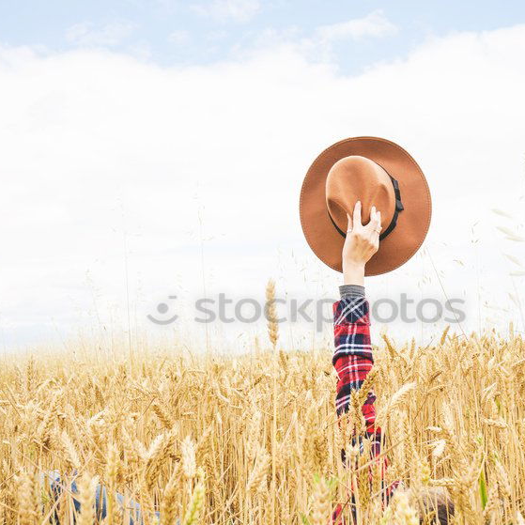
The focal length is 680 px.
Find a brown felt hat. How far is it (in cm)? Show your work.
Location: (368, 187)
Edge pixels: (303, 179), (429, 222)
Size in the image = √((429 − 303)² + (222 − 179)²) = 133 px
Actual size ≈ 35.0 cm
Depth = focal length × actual size / size in the image = 680 × 35.0 / 133 = 178.9 cm
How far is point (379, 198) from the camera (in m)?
1.663
